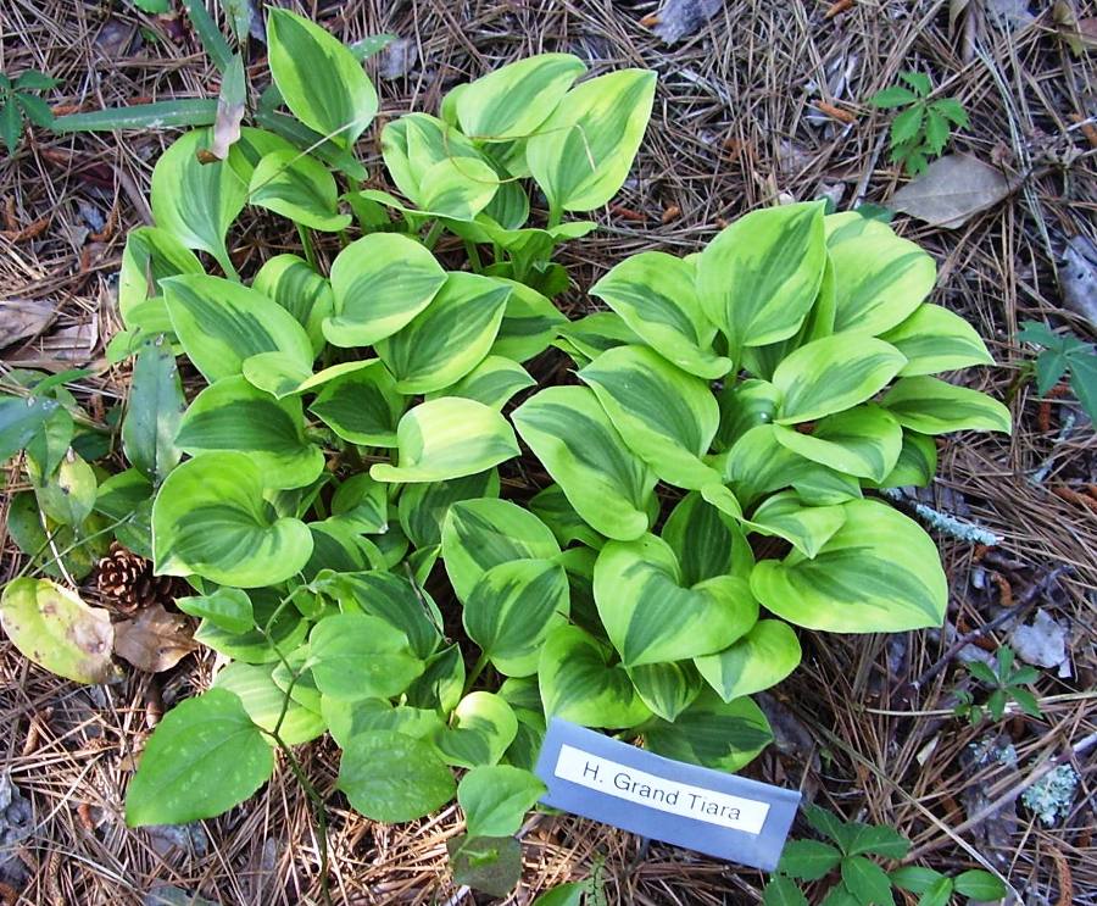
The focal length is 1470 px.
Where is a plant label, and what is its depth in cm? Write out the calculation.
Location: (663, 796)
Edges: (539, 757), (788, 833)
Span in the image = √((788 - 539)² + (833 - 757)²) = 260 px
True span ≈ 9.4 cm
Distance from the camera = focal length · true span / span in the image = 1470 · 9.4 / 260 = 53.1 cm
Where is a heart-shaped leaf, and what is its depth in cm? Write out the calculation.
Location: (666, 605)
Edges: (594, 581), (746, 631)
Span in the image = √((746 - 594)² + (631 - 581)²) = 160 px
True span ≈ 5.8 cm
Distance from the camera = focal length · true span / span in the image = 1470 · 5.8 / 160 = 53.3 cm
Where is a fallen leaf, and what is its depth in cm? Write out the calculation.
Location: (952, 192)
Edges: (889, 205), (1015, 183)
Span in the image = √((1015 - 889)² + (205 - 183)²) = 128 px
True span ≈ 6.0 cm
Distance from the camera = focal length · true span / span in the image = 1470 · 6.0 / 128 = 68.9 cm
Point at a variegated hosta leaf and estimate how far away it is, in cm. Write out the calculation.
Location: (861, 578)
Edges: (753, 590), (939, 566)
Span in the image = √((939 - 753)² + (590 - 566)²) = 188 px
True span ≈ 6.8 cm
Distance from the camera = focal length · true span / span in the image = 1470 · 6.8 / 188 = 53.2 cm
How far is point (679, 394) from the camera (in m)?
0.575
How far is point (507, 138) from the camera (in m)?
0.612
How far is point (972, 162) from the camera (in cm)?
68.8
